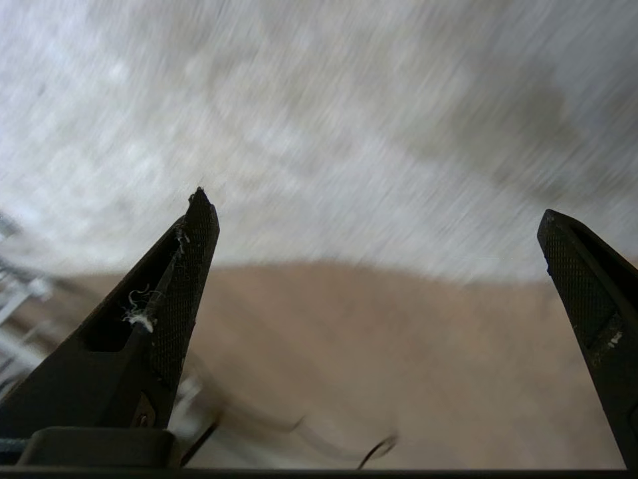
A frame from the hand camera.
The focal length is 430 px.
Depth reading at the spot at x=301, y=189 in centimetres? 34.6 cm.
How far off is the rug at x=316, y=120 from the spot at x=284, y=163 in centimetres? 5.4 cm.
How far does the camera sit from the rug at x=316, y=120 in centimetres? 28.4 cm.
Order the spot at x=318, y=302 and the spot at x=284, y=163 by distance to the camera: which is closest? The spot at x=284, y=163.
If you measured straight from the spot at x=266, y=169 to the spot at x=301, y=189 with a ruler, what would you get in centimetres? 3.1 cm.
Could you estimate how far the spot at x=266, y=169 is from the camera in centimetres? 34.1 cm.
Would the spot at x=87, y=142 be farther from the viewpoint than the spot at x=262, y=322? No.
i need the depth for the spot at x=293, y=28
(Unit: centimetres) 23.9 cm.
